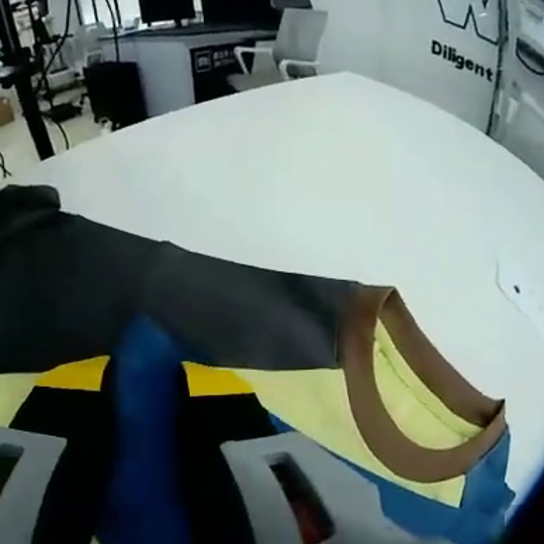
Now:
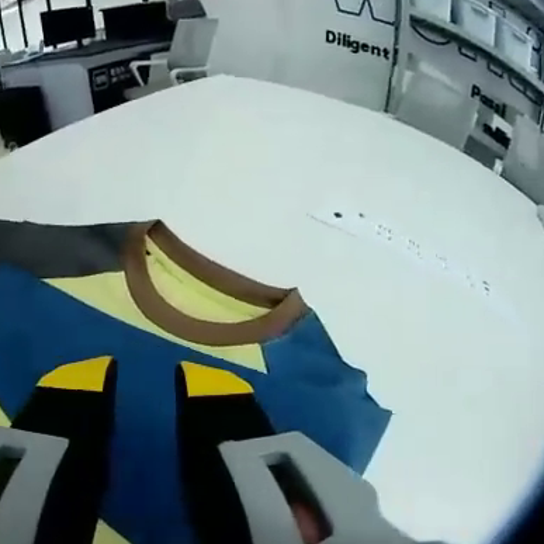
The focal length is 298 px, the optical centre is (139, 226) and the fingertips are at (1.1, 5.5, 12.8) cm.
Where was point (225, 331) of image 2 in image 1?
[443, 461]
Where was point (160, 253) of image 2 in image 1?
[387, 339]
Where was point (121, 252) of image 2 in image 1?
[339, 336]
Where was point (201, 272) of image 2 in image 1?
[427, 371]
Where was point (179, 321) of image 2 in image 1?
[404, 451]
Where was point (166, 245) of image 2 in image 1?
[393, 325]
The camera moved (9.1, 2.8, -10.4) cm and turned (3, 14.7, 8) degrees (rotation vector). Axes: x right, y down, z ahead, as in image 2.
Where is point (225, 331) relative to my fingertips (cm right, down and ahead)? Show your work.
In image 1: (443, 461)
Lens distortion: too large to triangulate
Depth by eye ~ 18.3 cm
Right of the camera ~ 5.7 cm
Down from the camera ~ 6.9 cm
Offset = (right, down, depth) - fingertips = (5.7, 6.9, 18.3) - (1.1, 5.5, 12.8) = (4.6, 1.4, 5.5) cm
Between the fingers? no
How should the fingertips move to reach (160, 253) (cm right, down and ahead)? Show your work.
In image 1: (387, 339)
Lens distortion: too large to triangulate
Depth by eye ~ 23.9 cm
Right of the camera = (x - centre x) * depth / focal length = (160 - 139) * 23.9 / 298 = 1.7 cm
Down from the camera = (y - centre y) * depth / focal length = (253 - 226) * 23.9 / 298 = 2.2 cm
Offset = (right, down, depth) - fingertips = (1.7, 2.2, 23.9) - (1.1, 5.5, 12.8) = (0.6, -3.3, 11.1) cm
Between the fingers? no
